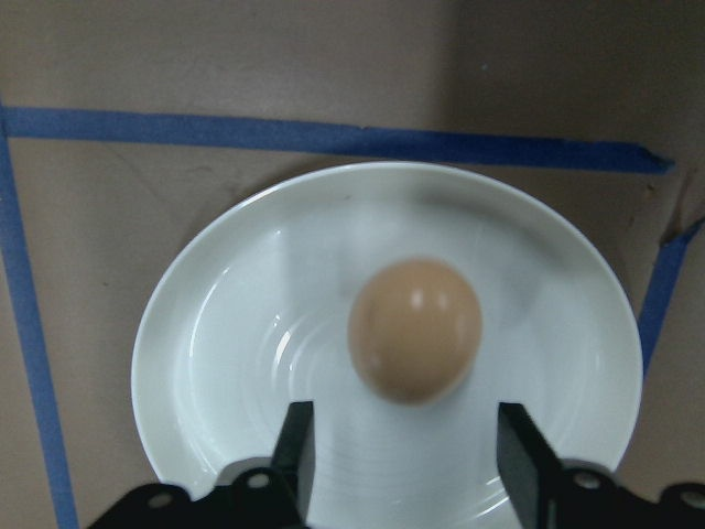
- Give me the range from the camera to the plate at x=220, y=330. Use meters.
- about 0.192 m
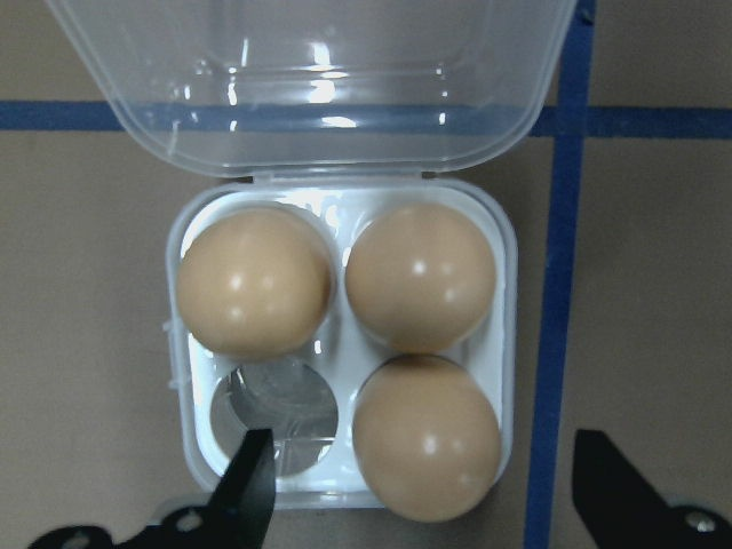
- Give me the range from the camera to the tray lid at x=308, y=81. Use meters.
- about 0.177 m
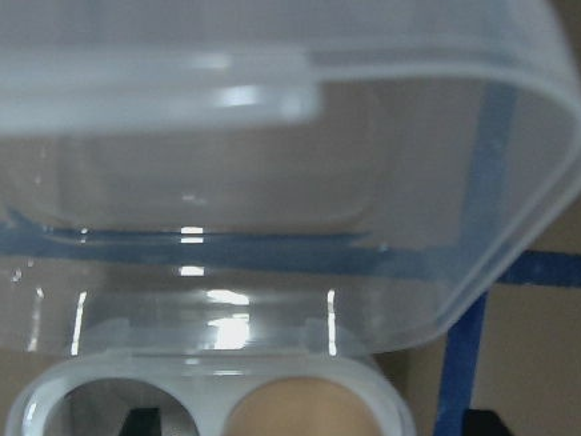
- Give me the range from the camera to pixel x=291, y=286. Use meters.
- about 0.178 m
